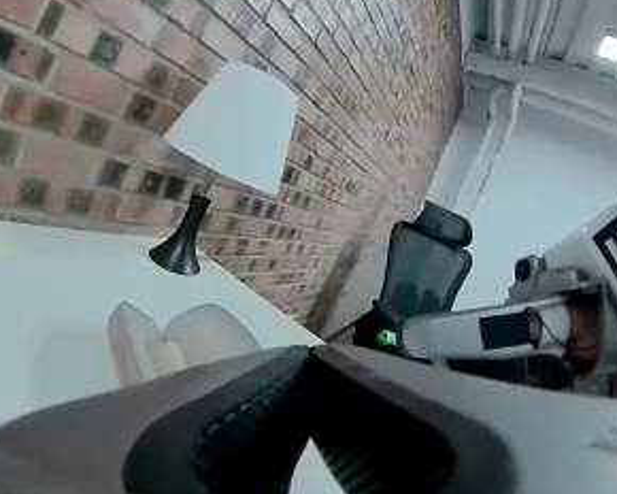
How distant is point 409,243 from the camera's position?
1.520 metres

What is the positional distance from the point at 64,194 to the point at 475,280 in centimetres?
287.8

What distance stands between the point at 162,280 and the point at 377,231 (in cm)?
165.7

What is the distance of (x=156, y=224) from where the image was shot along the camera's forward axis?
61.2 cm

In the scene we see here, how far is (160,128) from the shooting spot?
507mm

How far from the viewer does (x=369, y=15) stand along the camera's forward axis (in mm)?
839

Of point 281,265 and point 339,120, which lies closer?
point 339,120

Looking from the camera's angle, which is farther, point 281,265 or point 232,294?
point 281,265

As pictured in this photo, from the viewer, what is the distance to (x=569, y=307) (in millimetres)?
181

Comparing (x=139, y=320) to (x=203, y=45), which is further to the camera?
(x=203, y=45)

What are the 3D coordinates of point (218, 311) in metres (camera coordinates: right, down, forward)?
(-0.101, 0.076, 0.362)

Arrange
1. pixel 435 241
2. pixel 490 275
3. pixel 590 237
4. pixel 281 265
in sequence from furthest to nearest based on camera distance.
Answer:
pixel 490 275 > pixel 435 241 > pixel 281 265 > pixel 590 237

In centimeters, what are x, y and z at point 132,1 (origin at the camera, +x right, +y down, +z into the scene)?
(-26.1, -35.1, 34.4)

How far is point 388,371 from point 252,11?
26.20 inches

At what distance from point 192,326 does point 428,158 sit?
2.443 m

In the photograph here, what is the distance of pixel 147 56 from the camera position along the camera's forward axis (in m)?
0.415

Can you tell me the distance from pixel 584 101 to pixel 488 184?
102.5cm

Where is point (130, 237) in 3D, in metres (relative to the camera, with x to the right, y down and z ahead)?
(-0.330, -0.008, 0.556)

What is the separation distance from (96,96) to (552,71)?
9.438 ft

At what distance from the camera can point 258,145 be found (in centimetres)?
46.7

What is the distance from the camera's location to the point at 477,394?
0.077 meters

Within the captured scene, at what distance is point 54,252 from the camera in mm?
382

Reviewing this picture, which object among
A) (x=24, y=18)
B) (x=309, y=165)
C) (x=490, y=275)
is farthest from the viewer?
(x=490, y=275)
